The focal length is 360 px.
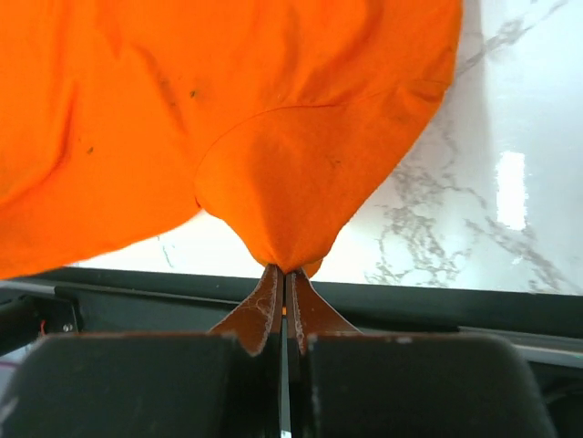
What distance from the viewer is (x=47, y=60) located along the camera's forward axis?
14.68 inches

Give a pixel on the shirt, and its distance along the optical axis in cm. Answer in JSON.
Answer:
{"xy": [229, 109], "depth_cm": 29.0}

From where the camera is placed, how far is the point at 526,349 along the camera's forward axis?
23.5 centimetres

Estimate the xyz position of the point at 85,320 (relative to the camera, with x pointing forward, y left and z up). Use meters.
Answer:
(0.452, 0.262, -0.129)

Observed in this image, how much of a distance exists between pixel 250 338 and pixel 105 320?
433 mm

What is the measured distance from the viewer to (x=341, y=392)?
3.1 centimetres

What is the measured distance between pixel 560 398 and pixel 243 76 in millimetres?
303

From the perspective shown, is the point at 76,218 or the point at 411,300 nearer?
the point at 411,300

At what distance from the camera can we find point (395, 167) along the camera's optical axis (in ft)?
0.82

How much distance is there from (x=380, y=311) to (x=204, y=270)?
171mm

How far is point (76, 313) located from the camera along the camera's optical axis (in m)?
0.45

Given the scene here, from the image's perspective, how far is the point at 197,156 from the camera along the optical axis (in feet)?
1.01

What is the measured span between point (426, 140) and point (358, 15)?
0.304 feet

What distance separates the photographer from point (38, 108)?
0.39 m

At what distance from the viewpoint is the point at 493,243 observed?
0.23 metres

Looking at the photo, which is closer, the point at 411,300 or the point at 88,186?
the point at 411,300

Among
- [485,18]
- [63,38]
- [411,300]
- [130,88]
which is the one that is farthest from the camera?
[63,38]

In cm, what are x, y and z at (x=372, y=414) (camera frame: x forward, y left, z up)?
(3.0, -0.7, -1.6)
